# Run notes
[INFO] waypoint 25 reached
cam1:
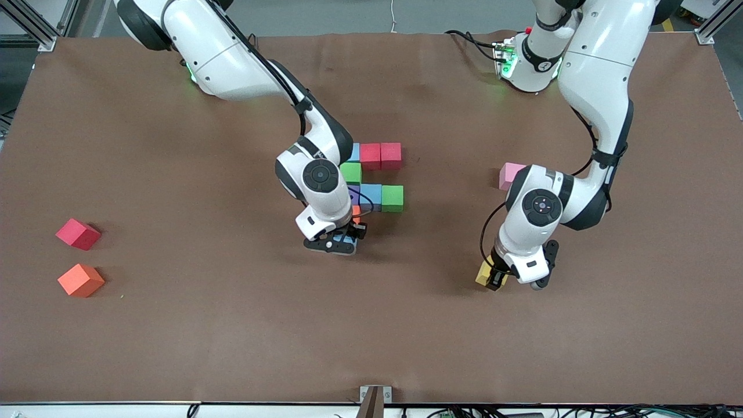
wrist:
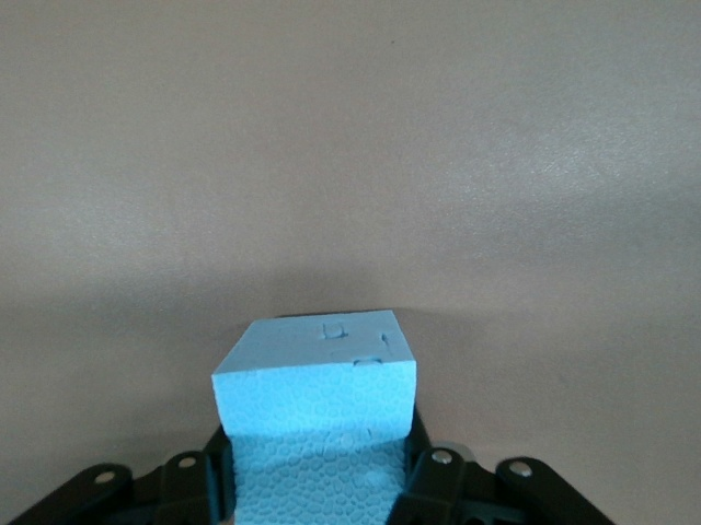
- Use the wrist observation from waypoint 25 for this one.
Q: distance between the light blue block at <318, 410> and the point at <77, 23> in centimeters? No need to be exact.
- roughly 20 cm
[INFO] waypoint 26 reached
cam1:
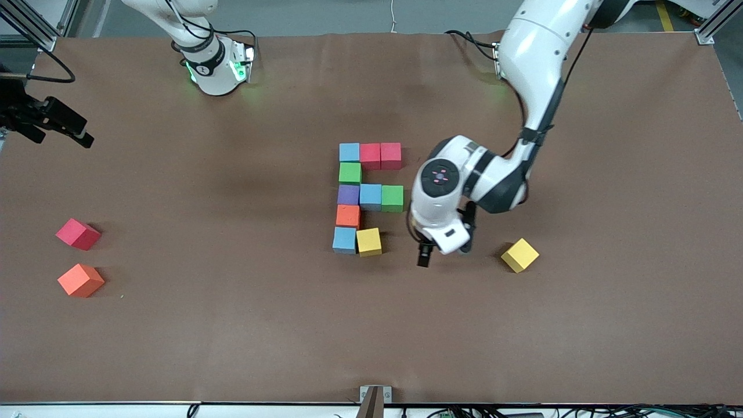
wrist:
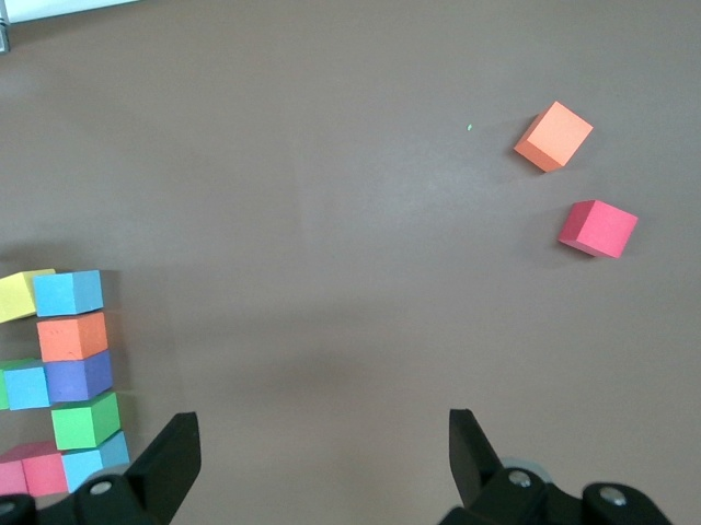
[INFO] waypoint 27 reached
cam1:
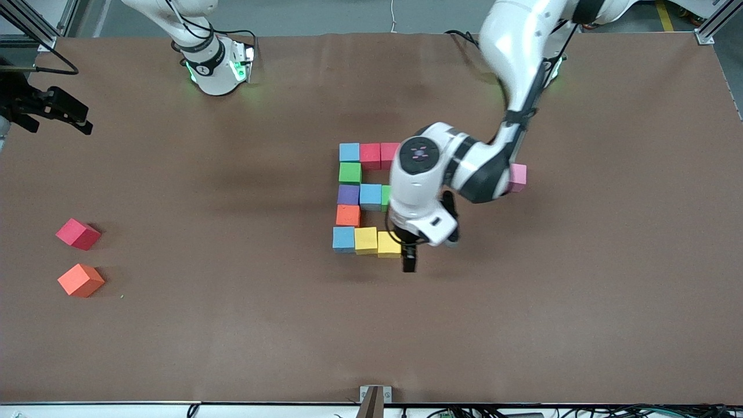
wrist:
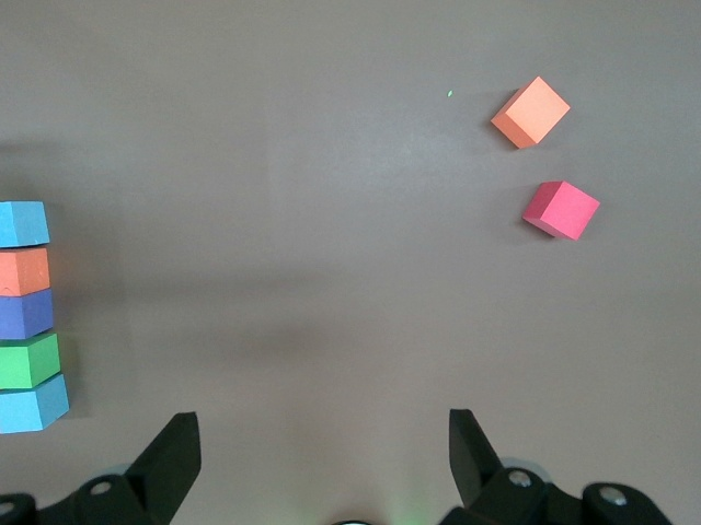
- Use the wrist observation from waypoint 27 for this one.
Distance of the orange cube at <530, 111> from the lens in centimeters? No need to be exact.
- roughly 55 cm
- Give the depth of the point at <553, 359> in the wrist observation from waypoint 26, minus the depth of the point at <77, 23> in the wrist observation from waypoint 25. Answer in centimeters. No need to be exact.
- 44 cm
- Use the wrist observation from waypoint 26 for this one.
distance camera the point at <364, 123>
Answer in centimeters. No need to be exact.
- roughly 62 cm
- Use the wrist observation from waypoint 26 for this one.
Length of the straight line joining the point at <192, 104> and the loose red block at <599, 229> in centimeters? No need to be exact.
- roughly 61 cm
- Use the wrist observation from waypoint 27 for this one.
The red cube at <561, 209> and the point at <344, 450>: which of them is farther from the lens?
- the point at <344, 450>
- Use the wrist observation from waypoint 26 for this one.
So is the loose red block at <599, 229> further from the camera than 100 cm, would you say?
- nope
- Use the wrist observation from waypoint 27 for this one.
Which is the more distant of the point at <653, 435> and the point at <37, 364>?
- the point at <653, 435>
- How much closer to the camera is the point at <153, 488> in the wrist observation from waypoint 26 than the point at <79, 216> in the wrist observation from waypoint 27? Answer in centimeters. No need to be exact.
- 50 cm
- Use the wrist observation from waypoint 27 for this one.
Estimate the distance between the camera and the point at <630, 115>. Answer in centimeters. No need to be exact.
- roughly 61 cm
